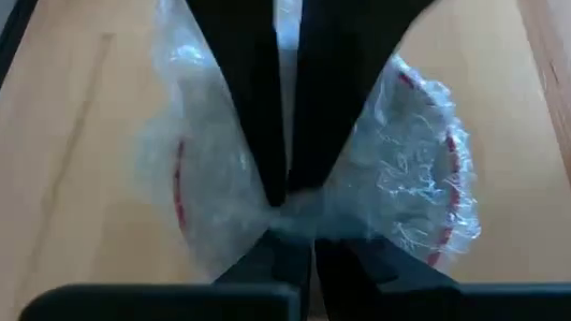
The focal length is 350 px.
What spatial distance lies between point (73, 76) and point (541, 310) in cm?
24.3

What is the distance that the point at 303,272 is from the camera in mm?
63

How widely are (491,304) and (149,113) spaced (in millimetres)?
195

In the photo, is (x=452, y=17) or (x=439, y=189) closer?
(x=439, y=189)

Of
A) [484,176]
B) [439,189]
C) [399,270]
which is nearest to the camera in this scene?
[399,270]

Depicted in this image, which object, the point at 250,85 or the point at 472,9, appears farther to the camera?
the point at 472,9

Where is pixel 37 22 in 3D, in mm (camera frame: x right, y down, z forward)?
(-163, -91, 227)

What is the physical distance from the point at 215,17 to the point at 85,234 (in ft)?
0.500

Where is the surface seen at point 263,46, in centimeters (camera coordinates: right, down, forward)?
(-0.5, -2.3, 7.2)

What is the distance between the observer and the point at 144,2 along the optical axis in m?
0.226

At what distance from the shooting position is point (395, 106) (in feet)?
0.332

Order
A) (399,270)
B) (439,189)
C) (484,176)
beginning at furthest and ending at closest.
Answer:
1. (484,176)
2. (439,189)
3. (399,270)

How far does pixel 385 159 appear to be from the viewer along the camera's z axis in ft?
0.320

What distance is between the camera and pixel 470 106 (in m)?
0.182

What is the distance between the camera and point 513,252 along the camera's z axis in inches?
6.11

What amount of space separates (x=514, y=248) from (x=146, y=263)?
0.172m

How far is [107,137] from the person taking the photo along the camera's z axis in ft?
0.634

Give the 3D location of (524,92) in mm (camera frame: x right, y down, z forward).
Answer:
(128, -36, 183)

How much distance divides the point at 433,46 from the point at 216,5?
0.168 m

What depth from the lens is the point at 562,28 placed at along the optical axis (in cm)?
19.5

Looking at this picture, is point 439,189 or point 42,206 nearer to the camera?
point 439,189

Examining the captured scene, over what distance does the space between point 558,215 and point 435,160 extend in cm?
10.7

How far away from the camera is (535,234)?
157 millimetres
